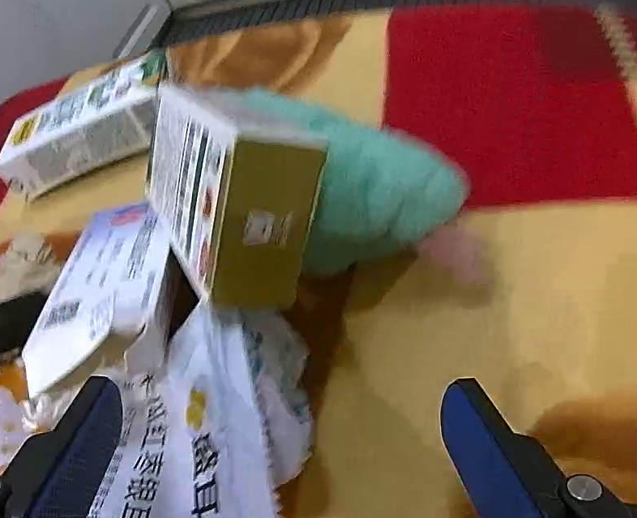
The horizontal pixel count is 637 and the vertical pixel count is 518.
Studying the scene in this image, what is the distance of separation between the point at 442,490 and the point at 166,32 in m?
1.524

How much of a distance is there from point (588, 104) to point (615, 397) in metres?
0.136

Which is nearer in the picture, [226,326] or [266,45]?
[226,326]

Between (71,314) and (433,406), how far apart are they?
0.120m

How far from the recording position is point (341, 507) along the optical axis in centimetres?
14.9

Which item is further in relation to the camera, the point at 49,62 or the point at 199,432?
the point at 49,62

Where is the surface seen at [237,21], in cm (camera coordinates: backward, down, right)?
(-130.9, -68.3, -22.3)

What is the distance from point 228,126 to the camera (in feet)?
0.406

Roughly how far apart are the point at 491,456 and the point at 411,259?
10.6 centimetres

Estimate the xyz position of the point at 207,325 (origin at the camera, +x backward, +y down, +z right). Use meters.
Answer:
(-0.140, 0.019, -0.032)

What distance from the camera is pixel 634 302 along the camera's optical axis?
6.06 inches

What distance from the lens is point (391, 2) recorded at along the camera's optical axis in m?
1.168

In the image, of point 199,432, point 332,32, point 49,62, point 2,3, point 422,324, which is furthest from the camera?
point 49,62

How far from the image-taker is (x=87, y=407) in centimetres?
9.5

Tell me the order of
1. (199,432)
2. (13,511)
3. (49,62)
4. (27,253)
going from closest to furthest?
(13,511)
(199,432)
(27,253)
(49,62)

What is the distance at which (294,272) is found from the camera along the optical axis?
0.143 metres

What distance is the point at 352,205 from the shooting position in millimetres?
155

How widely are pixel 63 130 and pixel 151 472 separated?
20.2 cm

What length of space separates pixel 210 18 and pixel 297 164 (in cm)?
145.5

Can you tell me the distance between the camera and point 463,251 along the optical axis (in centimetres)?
16.3

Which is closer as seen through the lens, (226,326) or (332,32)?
(226,326)

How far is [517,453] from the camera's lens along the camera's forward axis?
85 millimetres

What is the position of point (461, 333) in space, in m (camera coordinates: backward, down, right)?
(-0.168, 0.026, 0.050)
